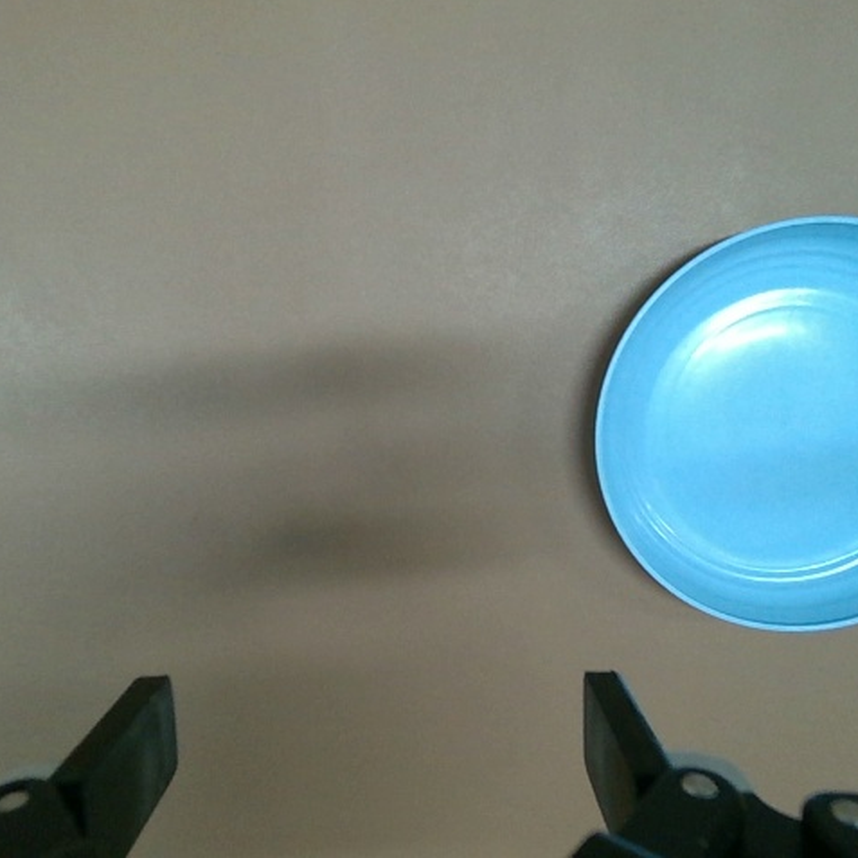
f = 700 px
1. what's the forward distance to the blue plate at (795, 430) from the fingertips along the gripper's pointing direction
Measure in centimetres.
18.1
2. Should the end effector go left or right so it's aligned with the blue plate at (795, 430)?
right
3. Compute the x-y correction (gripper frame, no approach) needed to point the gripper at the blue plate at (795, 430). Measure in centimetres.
right: 19.5 / up: 3.8
